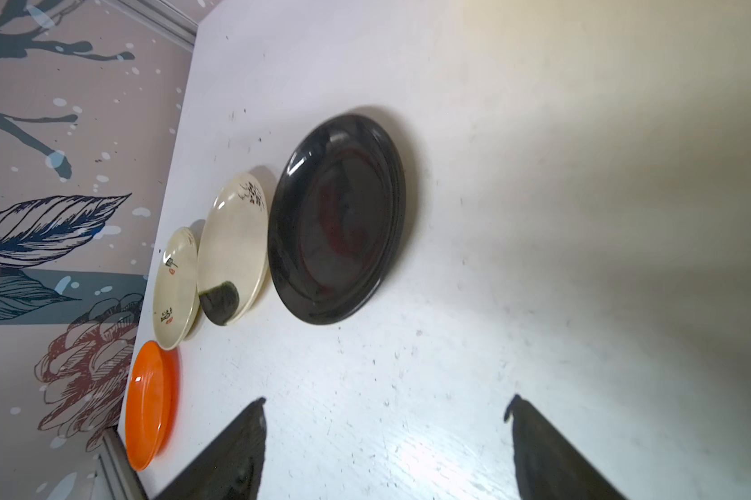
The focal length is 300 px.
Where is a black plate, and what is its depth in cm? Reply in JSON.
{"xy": [337, 219], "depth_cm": 24.0}
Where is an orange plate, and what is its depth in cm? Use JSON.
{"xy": [151, 405], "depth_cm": 42.8}
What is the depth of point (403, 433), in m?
0.182
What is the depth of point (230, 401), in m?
0.308
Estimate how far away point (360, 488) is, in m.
0.196
